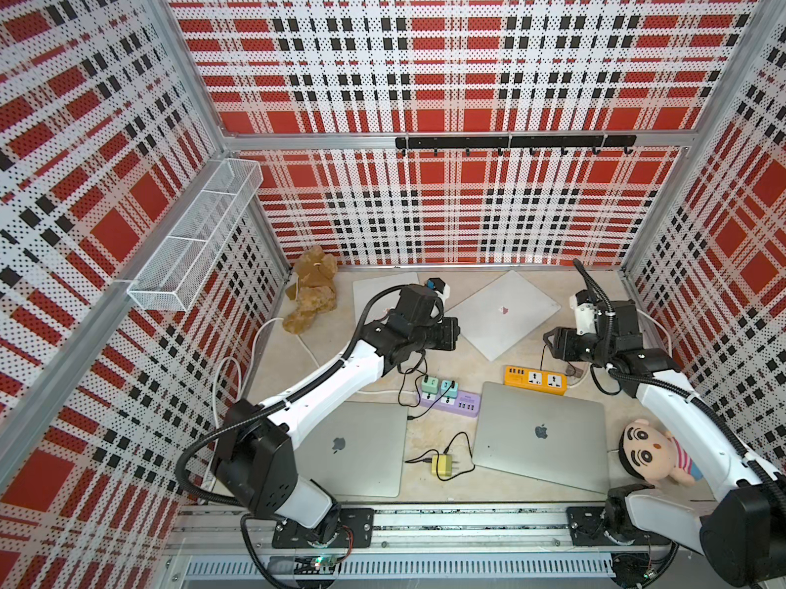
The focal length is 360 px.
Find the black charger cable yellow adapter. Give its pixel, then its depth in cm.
(442, 465), 81.1 cm
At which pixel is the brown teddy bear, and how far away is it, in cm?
(314, 290), 97.1 cm
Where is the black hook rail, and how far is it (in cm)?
(501, 143), 90.6 cm
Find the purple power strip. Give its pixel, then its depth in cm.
(466, 403), 89.3 cm
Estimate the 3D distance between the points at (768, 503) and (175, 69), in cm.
122.5
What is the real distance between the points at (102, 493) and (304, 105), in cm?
86.2
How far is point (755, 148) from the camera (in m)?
0.77
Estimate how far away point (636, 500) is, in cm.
62.3
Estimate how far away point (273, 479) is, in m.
0.42
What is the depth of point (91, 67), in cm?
59.3
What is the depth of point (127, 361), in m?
0.65
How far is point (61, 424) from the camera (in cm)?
54.1
